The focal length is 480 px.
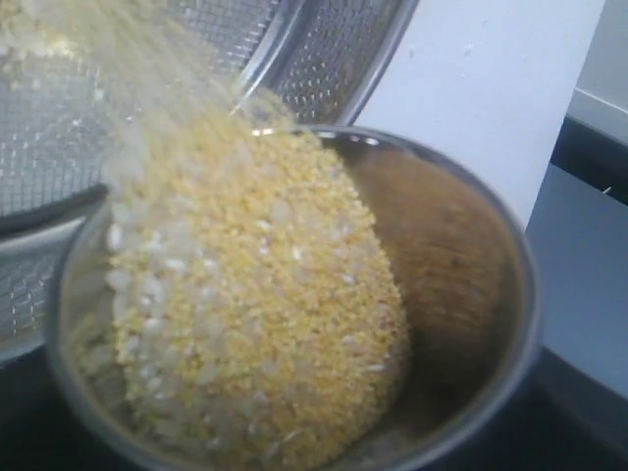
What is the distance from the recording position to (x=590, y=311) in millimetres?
632

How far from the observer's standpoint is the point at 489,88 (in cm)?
29.1

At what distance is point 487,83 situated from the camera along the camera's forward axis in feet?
0.94

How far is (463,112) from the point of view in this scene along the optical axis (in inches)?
11.26

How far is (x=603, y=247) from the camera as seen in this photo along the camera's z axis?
0.67m

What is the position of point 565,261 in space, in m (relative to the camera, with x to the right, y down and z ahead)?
(0.353, 0.063, 0.680)

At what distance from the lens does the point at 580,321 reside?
2.058ft

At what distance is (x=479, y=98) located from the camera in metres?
0.29

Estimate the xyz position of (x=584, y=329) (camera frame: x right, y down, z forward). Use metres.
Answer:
(0.345, 0.143, 0.621)

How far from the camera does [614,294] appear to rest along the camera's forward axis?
0.64 m

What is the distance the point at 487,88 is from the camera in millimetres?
290

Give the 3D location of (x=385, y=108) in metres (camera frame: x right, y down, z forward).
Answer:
(0.037, -0.054, 0.244)
